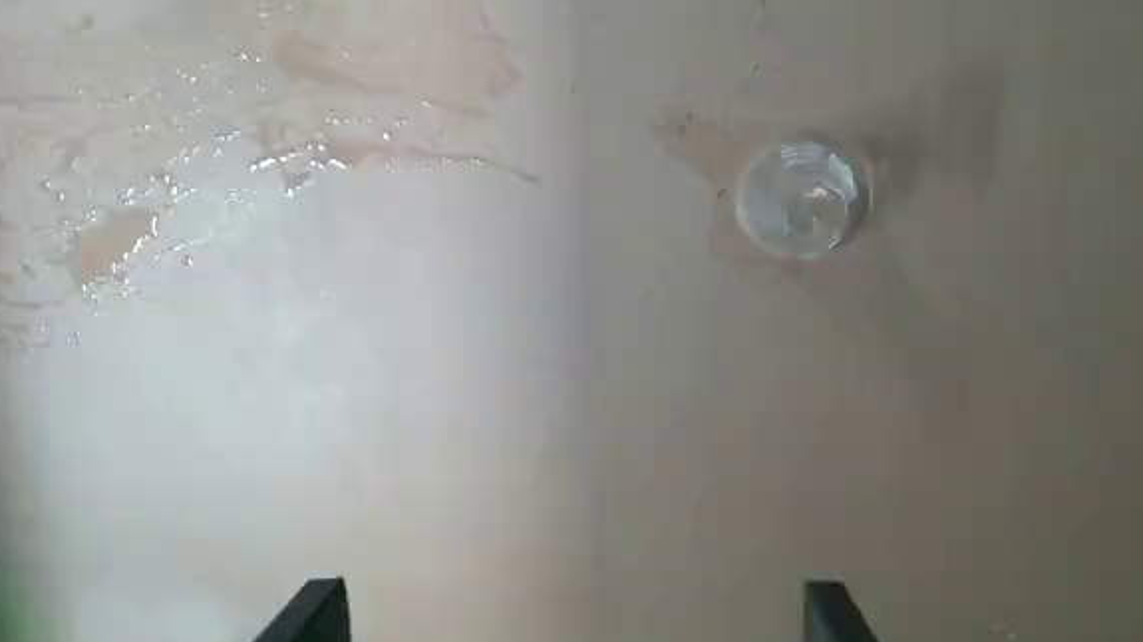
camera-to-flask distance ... 55.5 centimeters
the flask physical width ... 9.6 centimeters
